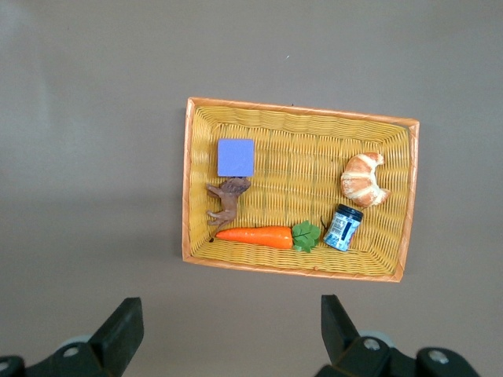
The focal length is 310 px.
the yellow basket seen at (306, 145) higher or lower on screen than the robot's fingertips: higher
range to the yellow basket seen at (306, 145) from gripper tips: 444 mm
